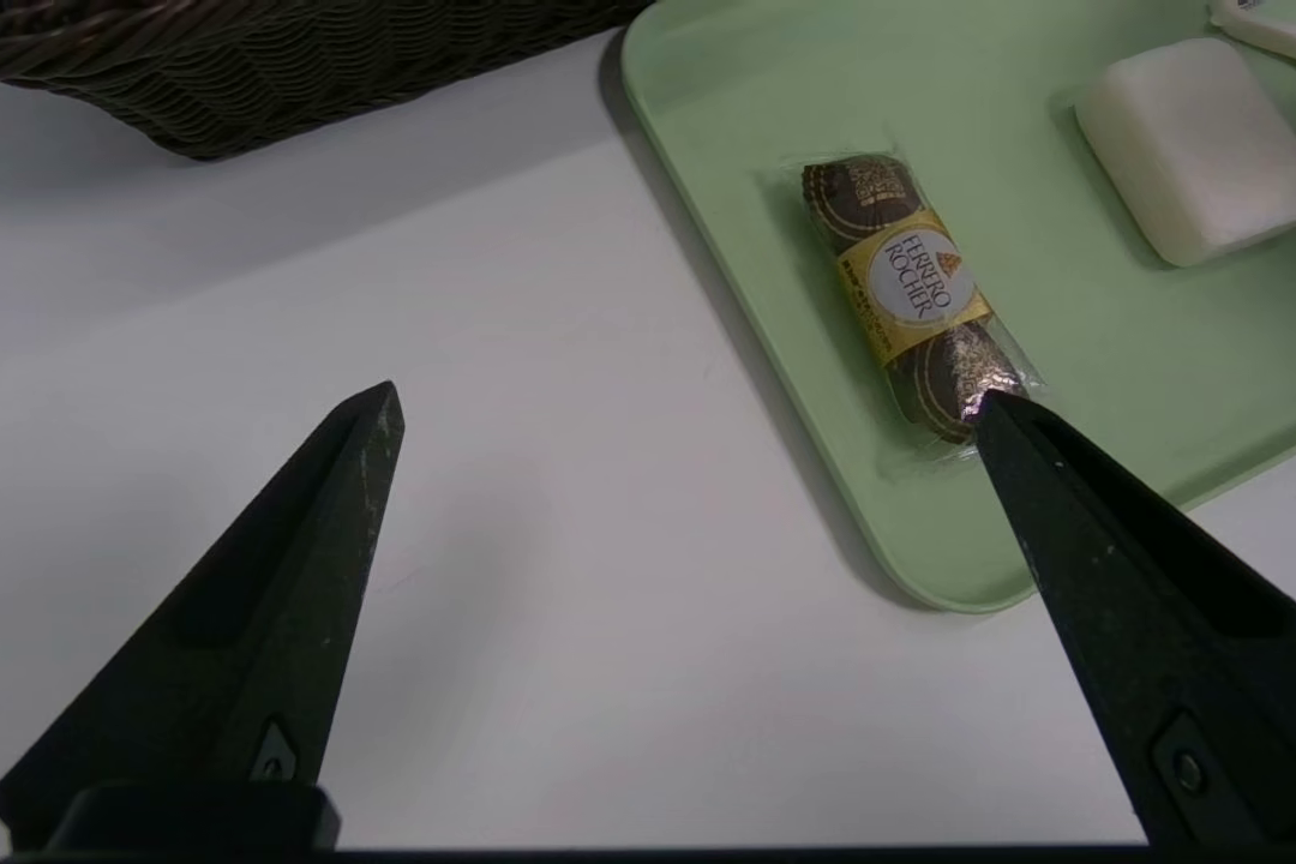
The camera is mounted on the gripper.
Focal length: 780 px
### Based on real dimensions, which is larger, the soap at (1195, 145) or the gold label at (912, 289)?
The soap

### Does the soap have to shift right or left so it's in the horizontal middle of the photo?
Left

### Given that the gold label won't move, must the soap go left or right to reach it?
Left

